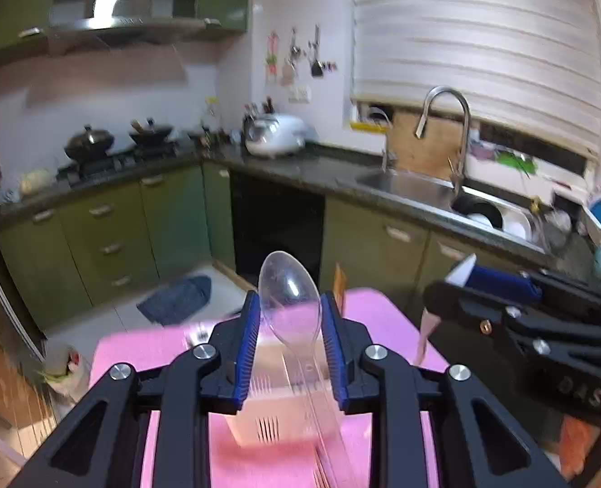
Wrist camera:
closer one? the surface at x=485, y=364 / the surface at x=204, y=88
surface at x=485, y=364
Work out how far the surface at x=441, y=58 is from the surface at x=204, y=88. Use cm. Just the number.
170.6
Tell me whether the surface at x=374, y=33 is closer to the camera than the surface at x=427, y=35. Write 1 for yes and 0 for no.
0
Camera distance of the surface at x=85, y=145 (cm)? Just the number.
105.2
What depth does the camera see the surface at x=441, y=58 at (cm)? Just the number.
100.6
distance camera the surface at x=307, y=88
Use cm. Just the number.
150.3
